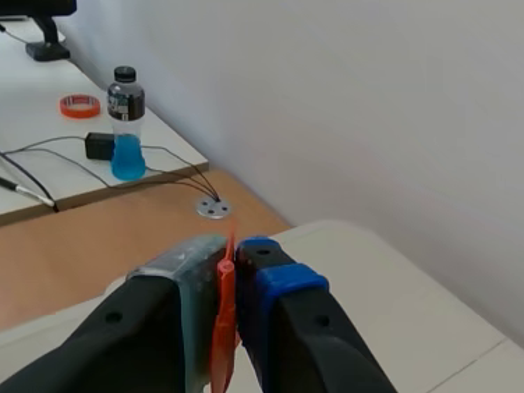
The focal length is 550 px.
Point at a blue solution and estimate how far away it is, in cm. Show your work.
Location: (128, 165)
Opposite edges: (128, 134), (128, 180)
Size in pixels = 180 - 134 = 46 px
Actual size ≈ 9.5 cm
Depth = focal length * actual size / size in pixels = 550 * 9.5 / 46 = 113.6 cm
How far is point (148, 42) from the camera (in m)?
1.332
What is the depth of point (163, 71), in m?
1.319
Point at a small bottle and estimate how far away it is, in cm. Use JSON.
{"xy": [126, 94], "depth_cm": 101.5}
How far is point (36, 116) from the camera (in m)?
1.282
